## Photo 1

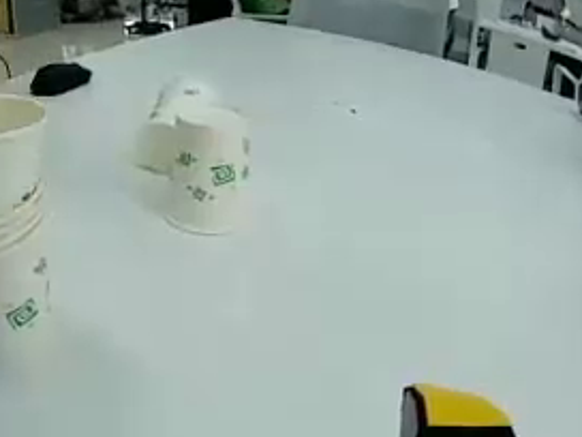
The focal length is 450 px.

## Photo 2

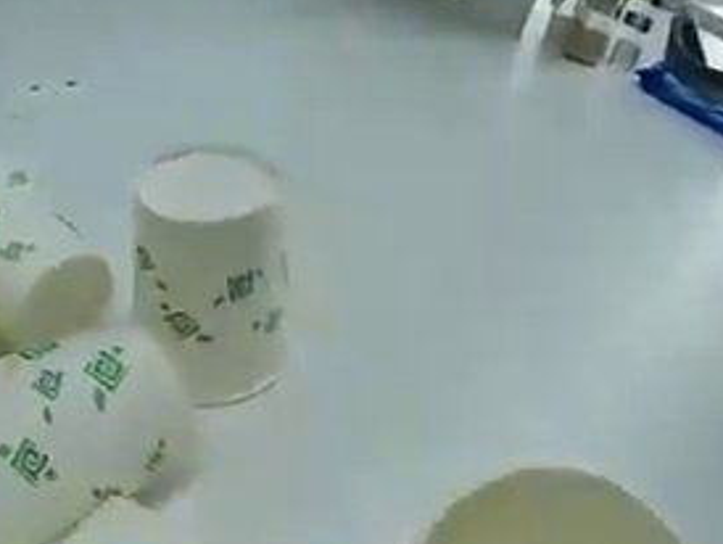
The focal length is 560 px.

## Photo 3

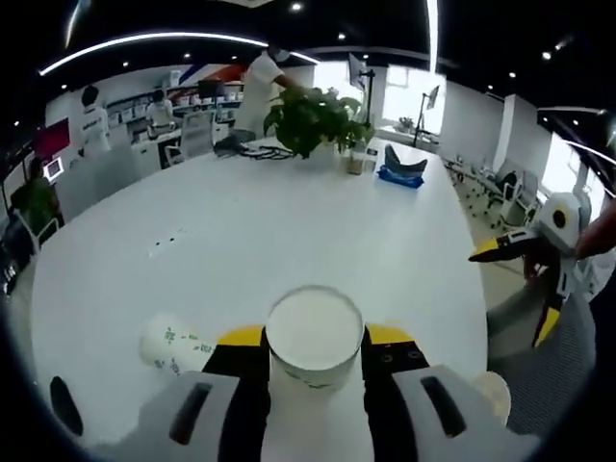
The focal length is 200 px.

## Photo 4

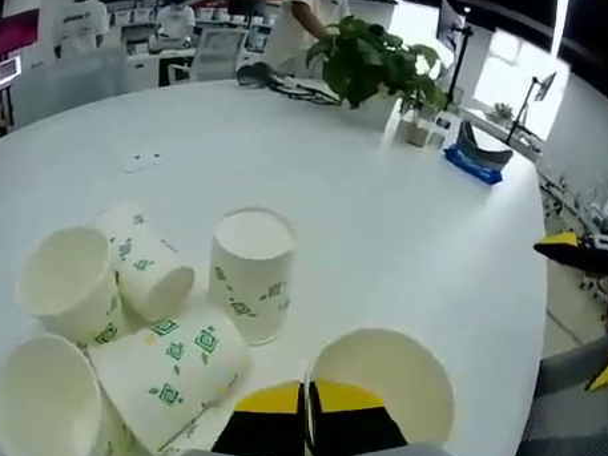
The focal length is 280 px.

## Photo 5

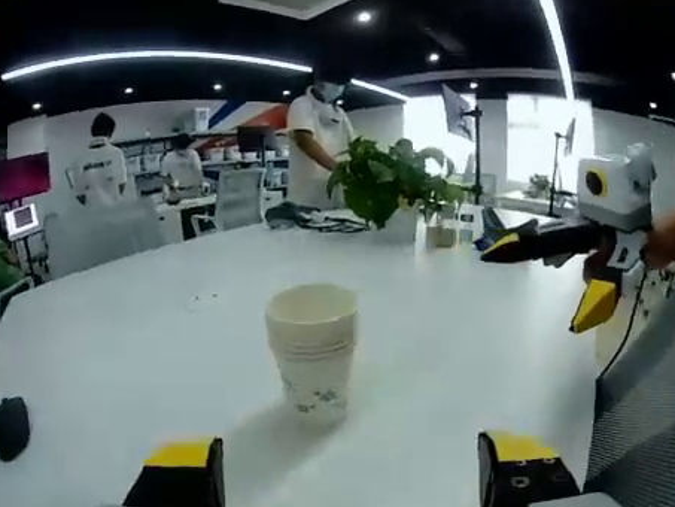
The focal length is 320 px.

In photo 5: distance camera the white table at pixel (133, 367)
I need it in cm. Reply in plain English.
The camera sees the white table at pixel (133, 367) at a depth of 33.2 centimetres.
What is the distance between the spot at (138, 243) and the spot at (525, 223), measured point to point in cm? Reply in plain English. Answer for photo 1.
Between the spot at (138, 243) and the spot at (525, 223), the distance is 38.3 centimetres.
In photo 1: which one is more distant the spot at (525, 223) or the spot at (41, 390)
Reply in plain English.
When the spot at (525, 223) and the spot at (41, 390) are compared by camera distance, the farther is the spot at (525, 223).
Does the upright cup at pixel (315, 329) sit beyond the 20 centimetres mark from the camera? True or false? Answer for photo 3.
false
